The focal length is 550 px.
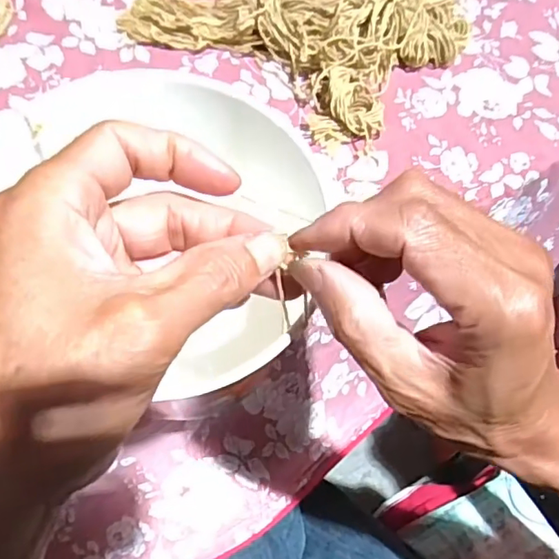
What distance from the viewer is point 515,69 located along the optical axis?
525 mm

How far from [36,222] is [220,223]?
6.6 centimetres

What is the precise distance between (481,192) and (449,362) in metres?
0.282

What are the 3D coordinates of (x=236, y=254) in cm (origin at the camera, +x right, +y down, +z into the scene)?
(-1.5, -0.8, 19.8)

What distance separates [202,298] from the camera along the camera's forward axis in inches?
7.11

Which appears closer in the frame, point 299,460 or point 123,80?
point 123,80

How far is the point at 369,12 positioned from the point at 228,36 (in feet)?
0.424

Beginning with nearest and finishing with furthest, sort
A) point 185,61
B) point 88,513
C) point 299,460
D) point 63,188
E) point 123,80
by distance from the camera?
point 63,188 < point 123,80 < point 88,513 < point 299,460 < point 185,61

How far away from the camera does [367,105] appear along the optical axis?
18.65 inches

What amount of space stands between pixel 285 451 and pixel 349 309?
298 mm

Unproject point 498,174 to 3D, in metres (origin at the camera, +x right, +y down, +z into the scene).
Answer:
(0.182, -0.087, 0.453)

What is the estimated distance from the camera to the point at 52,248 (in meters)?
0.173

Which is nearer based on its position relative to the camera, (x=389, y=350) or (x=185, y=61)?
(x=389, y=350)

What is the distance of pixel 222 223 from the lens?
0.217 m

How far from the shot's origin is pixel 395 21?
49.8 centimetres

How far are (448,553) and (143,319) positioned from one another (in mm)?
525

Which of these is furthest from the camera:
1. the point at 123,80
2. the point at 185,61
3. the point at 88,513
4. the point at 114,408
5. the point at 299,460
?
the point at 185,61

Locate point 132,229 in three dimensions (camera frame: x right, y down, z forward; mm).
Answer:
(-53, -17, 212)

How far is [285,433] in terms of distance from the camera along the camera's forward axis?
0.463 meters

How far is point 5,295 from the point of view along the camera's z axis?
0.532ft

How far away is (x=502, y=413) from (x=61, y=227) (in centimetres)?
16.4

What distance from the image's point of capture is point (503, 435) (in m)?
0.206

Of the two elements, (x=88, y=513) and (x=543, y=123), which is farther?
(x=543, y=123)
